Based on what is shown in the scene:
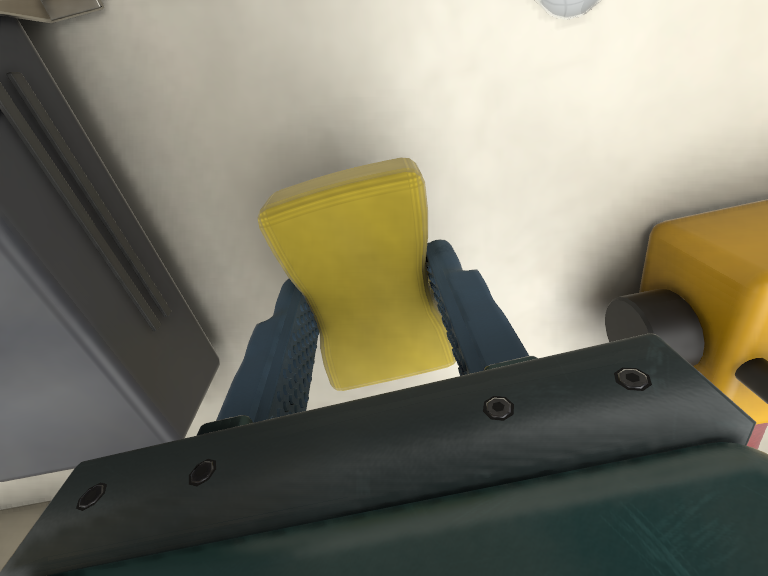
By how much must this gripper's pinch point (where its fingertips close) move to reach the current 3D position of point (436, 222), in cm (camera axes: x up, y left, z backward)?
(3.2, -3.4, -4.5)

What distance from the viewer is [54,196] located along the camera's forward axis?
13.1 cm

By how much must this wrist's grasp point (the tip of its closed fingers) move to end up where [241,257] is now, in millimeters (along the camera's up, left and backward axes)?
(13, 73, -49)

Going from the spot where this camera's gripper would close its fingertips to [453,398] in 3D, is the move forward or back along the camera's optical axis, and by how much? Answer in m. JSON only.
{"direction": "back", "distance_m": 0.091}

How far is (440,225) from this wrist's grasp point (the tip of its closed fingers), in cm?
6.6

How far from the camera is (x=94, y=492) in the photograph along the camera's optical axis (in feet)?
0.208

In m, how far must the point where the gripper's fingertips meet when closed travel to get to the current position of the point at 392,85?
0.088

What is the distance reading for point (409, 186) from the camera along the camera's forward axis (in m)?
0.119

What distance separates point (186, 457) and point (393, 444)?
3.8 cm

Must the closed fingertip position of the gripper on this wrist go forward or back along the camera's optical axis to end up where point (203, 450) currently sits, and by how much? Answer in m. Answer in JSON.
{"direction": "back", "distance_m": 0.087}

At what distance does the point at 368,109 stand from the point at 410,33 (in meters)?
0.034

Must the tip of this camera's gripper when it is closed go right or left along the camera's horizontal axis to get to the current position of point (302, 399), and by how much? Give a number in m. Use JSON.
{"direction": "left", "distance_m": 0.019}

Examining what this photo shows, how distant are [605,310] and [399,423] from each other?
0.734ft

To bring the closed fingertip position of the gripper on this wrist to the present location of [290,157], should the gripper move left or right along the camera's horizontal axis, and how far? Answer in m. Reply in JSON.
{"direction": "left", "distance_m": 0.039}

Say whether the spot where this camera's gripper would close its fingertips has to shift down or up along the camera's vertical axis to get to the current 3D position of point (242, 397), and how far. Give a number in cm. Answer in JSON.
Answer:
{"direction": "down", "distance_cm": 3.2}

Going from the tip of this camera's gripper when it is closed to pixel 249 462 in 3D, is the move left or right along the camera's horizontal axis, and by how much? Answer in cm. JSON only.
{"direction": "left", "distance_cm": 1.7}

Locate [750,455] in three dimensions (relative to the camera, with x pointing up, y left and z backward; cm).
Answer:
(-2.0, -4.3, -4.3)

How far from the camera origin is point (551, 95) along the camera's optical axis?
16.8 cm

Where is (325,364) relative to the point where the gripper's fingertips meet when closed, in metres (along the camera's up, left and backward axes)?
(-0.037, 0.019, -0.004)

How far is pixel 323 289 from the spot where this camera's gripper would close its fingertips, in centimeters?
2.4
